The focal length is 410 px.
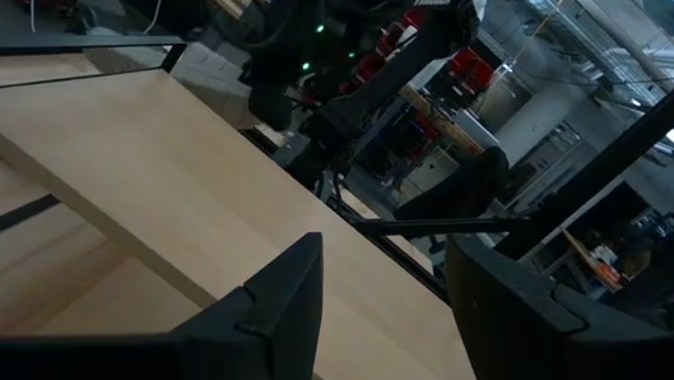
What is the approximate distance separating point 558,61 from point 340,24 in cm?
407.3

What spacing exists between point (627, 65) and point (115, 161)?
177.44 inches

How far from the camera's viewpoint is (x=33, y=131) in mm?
225

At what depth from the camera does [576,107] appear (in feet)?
12.51

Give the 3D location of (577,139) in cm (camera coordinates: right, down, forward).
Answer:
(227.8, -47.6, 381.3)

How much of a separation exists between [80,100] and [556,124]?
4276mm

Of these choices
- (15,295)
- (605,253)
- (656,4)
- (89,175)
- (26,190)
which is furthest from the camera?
(605,253)

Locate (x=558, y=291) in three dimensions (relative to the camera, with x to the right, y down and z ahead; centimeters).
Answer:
(3.8, 1.7, 7.0)

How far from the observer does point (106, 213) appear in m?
0.22

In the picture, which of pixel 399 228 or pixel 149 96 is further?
pixel 399 228

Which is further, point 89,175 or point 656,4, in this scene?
point 656,4

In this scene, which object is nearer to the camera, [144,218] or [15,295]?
[144,218]

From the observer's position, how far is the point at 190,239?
0.25 meters

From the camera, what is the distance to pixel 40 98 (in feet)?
0.81

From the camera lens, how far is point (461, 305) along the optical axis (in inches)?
3.70

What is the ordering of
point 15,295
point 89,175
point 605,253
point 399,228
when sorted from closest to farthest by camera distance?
point 89,175 → point 15,295 → point 399,228 → point 605,253

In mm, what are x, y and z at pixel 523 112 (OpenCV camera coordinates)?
(1801, -747, 3925)

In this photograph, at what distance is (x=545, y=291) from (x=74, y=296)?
1.189 ft

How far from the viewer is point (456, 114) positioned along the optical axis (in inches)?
94.12

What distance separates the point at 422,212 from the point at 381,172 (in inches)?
51.86

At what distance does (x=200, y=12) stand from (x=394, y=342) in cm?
254.8

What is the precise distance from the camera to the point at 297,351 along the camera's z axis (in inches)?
3.02

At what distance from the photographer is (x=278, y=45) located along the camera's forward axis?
48.3 cm
